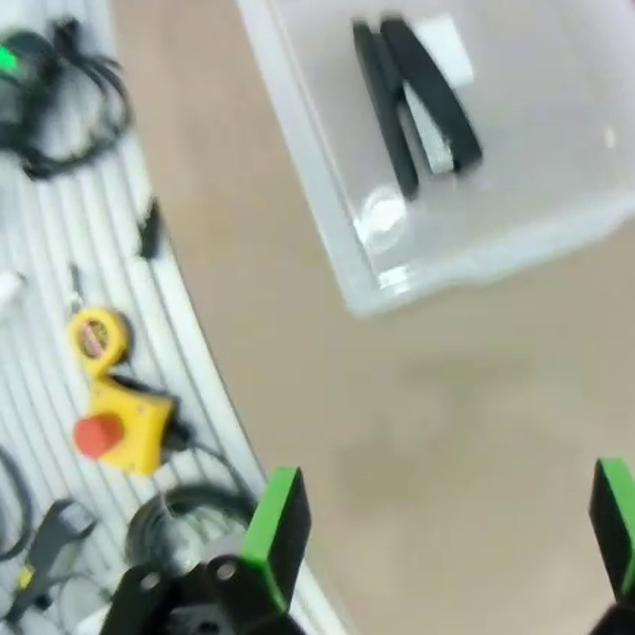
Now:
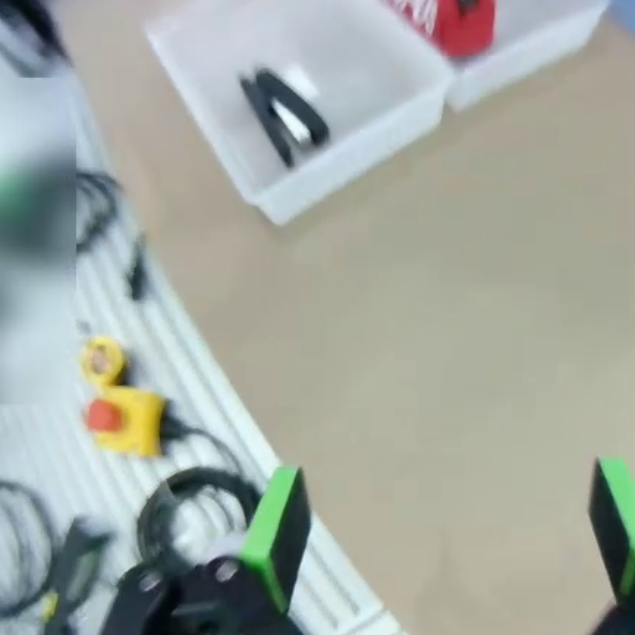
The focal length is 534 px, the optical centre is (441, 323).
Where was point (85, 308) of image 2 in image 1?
[80, 247]
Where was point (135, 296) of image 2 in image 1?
[146, 253]
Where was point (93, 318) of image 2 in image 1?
[88, 264]
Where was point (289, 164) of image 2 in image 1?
[410, 195]
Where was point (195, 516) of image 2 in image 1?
[194, 533]
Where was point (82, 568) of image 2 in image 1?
[65, 553]
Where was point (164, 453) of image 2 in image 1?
[165, 463]
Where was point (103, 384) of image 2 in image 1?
[95, 375]
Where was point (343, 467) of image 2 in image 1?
[394, 601]
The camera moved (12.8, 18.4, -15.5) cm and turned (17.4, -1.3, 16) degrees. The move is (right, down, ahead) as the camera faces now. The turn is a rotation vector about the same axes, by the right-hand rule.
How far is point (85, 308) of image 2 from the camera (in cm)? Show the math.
Same point in image 1: (80, 247)
Lens distortion: too large to triangulate
Estimated depth ≈ 61.0 cm
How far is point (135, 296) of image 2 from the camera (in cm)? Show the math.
Same point in image 1: (146, 253)
Lens distortion: too large to triangulate
Estimated depth ≈ 59.9 cm
